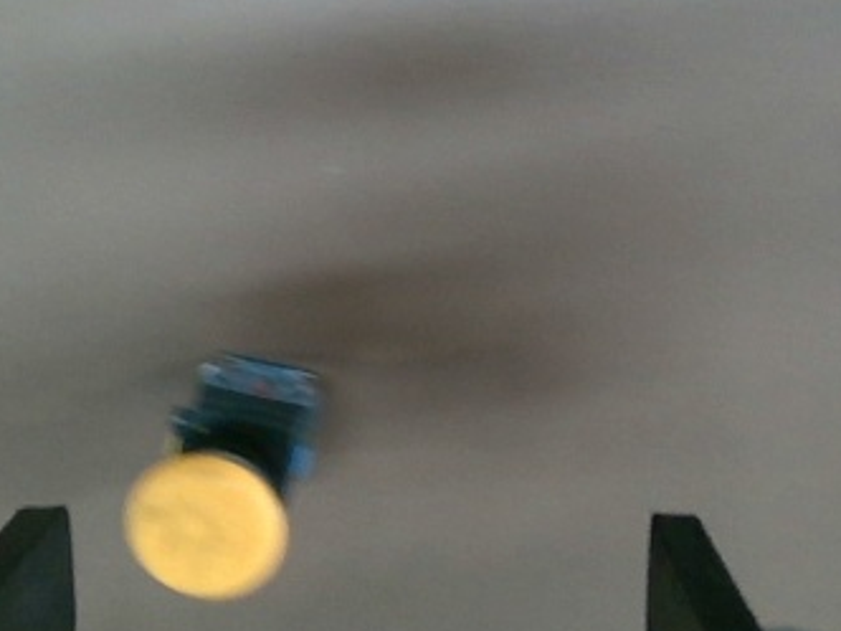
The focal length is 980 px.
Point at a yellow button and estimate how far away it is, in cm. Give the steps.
Location: (206, 520)
Edges: (125, 525), (287, 525)
Size in pixels = 287 - 125 = 162 px
Actual size ~ 4.1 cm
Distance from the camera = focal length * actual size / size in pixels = 980 * 4.1 / 162 = 24.8 cm
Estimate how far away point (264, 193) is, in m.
0.308
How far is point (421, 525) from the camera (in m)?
0.333
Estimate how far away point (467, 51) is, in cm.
30.0
